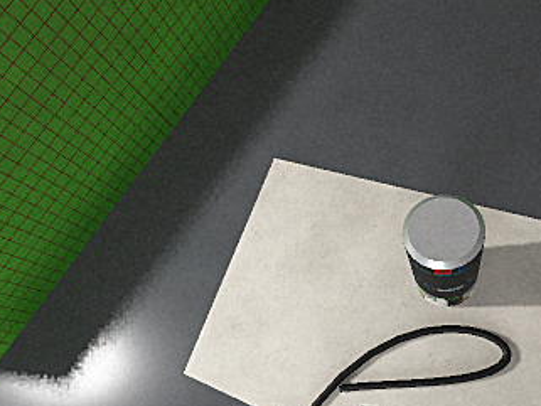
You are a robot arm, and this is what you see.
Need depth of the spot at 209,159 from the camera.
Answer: About 22.5 inches.
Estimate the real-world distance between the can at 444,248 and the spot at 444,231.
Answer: About 0.5 inches.
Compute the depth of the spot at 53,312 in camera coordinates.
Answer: About 22.2 inches.
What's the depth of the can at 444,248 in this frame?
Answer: About 11.8 inches.
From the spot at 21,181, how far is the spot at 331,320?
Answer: About 17.2 inches.
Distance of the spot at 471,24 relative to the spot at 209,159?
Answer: About 12.6 inches.
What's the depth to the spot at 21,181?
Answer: About 24.5 inches.
